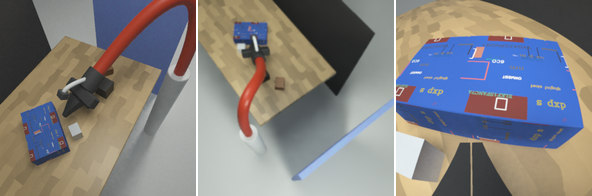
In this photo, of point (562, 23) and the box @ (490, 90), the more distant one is point (562, 23).
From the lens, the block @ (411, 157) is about 7.6 cm away.
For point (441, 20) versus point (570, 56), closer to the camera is point (570, 56).
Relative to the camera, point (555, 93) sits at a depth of 10.0 cm.
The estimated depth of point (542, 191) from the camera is 10.1 cm.
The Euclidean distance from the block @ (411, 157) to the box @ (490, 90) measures 8.0 cm.
